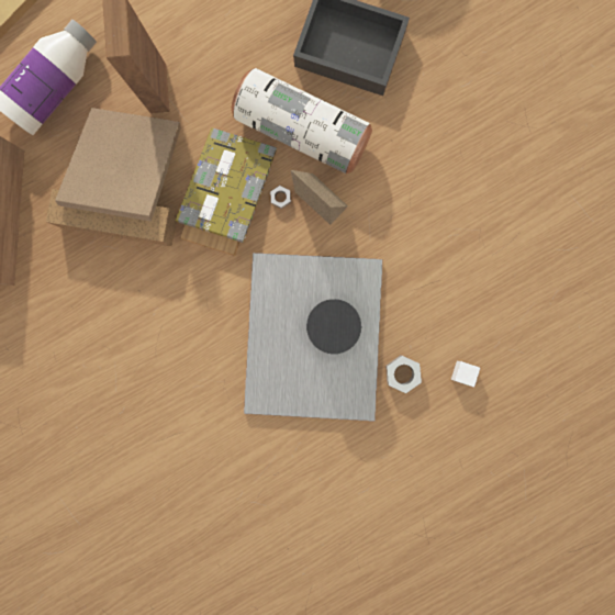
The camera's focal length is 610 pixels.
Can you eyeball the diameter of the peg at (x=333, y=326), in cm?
5.1
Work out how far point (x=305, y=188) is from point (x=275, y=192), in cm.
7.0
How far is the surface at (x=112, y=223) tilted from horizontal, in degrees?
0
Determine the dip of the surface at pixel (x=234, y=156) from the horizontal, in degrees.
10
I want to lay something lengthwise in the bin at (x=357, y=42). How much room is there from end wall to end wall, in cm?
8.7
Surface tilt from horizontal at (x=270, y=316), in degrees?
0
